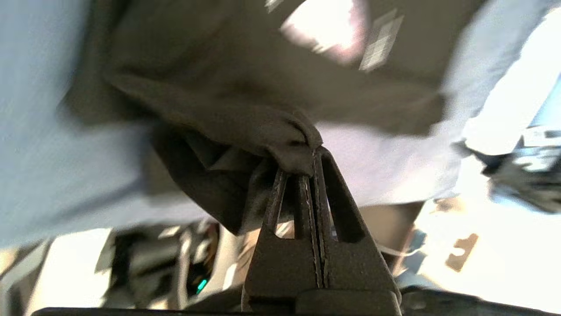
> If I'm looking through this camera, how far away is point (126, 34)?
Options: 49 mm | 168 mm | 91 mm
168 mm
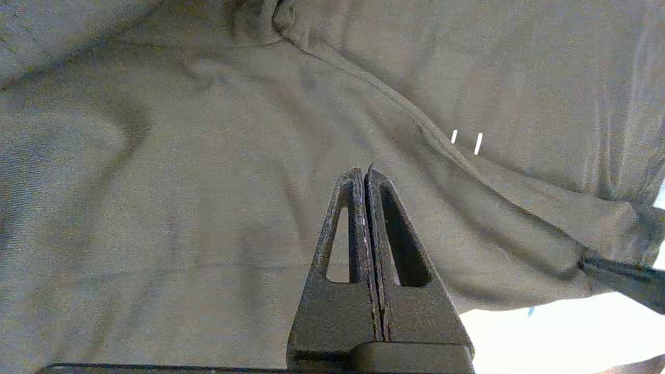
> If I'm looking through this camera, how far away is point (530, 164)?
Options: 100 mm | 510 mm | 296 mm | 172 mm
296 mm
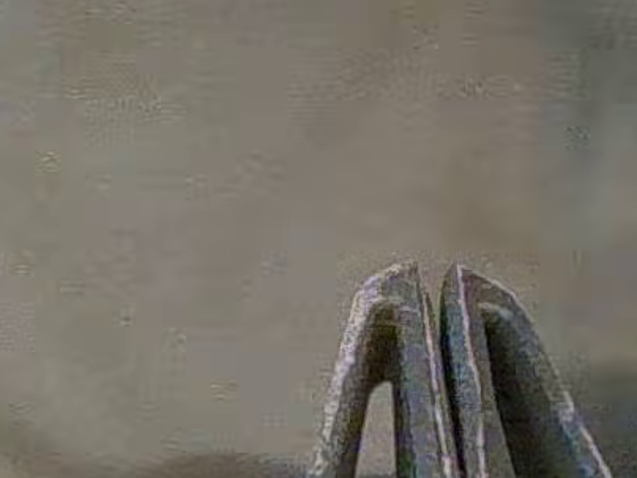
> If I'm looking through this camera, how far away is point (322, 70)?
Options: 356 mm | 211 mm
211 mm
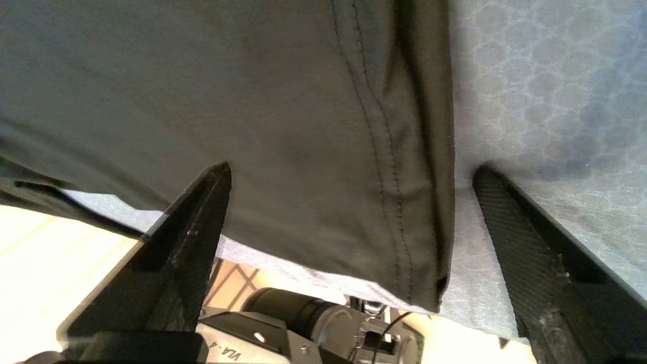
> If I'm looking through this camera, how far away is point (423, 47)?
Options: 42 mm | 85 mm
85 mm
